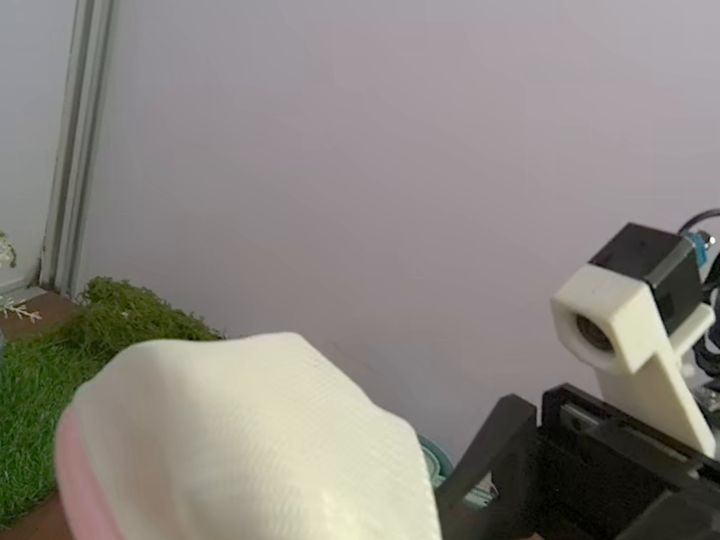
Quick one: depth of the spot at (717,509)? (in millimeters) Answer: 227
depth from camera for the spot at (248,207)
(in millimeters) Answer: 705
How far apart, point to point, are the spot at (507,53) and the spot at (654,134)? (in millimeters) Answer: 144
How far is the spot at (717,509) from the spot at (156,237)? (in millimeters) Answer: 626
